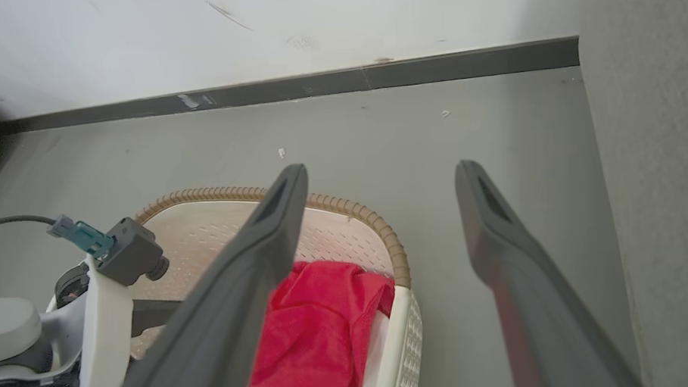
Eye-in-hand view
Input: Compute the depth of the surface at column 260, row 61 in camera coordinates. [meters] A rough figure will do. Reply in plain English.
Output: The distance between the lens and the surface at column 260, row 61 is 0.56 m.
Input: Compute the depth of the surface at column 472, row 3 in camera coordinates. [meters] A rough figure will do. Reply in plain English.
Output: The distance between the lens and the surface at column 472, row 3 is 0.40 m.
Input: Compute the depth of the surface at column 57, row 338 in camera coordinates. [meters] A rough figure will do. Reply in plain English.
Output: The distance between the lens and the surface at column 57, row 338 is 0.25 m.
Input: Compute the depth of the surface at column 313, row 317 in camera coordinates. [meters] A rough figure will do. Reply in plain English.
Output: The distance between the lens and the surface at column 313, row 317 is 0.38 m.
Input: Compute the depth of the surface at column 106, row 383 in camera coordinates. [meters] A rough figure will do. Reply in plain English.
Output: The distance between the lens and the surface at column 106, row 383 is 0.23 m.
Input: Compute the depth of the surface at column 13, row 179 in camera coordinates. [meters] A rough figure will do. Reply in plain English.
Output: The distance between the lens and the surface at column 13, row 179 is 0.86 m.
